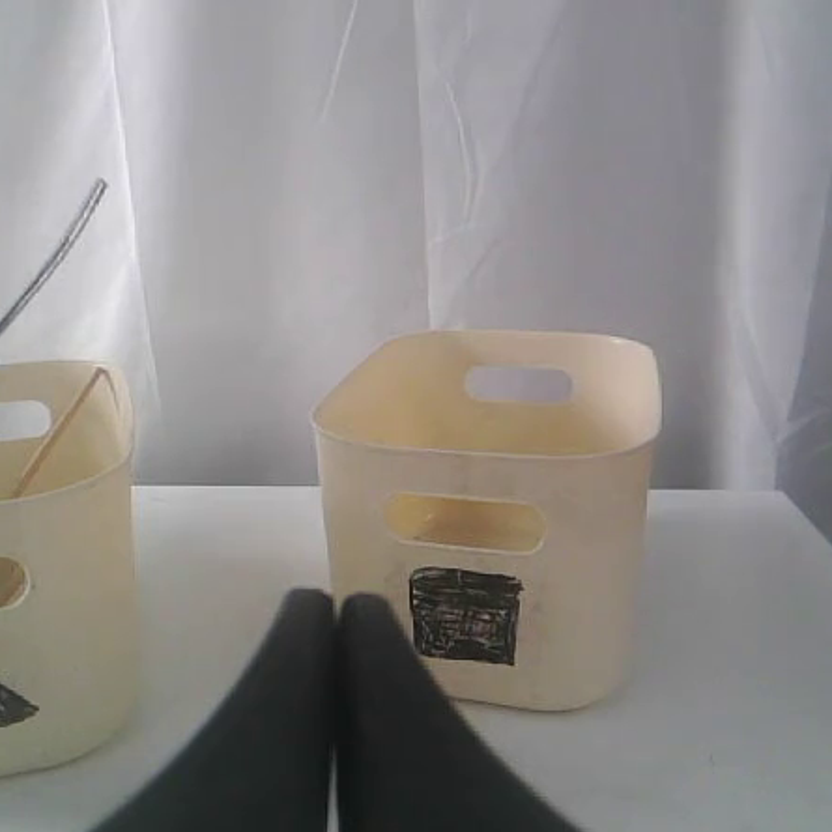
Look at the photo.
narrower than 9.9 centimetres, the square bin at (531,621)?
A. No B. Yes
A. No

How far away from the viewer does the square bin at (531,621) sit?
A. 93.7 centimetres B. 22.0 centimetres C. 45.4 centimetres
C. 45.4 centimetres

